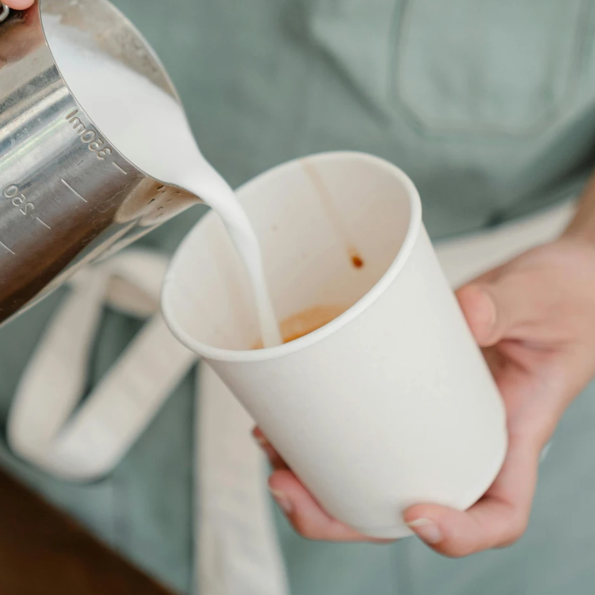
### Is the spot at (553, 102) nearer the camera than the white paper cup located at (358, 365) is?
no

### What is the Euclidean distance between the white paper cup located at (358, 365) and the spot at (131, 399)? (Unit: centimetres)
23.6 centimetres

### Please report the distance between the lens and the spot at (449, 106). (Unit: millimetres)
666 millimetres

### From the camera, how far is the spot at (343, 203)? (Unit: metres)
0.556 metres

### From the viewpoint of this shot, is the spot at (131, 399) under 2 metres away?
yes

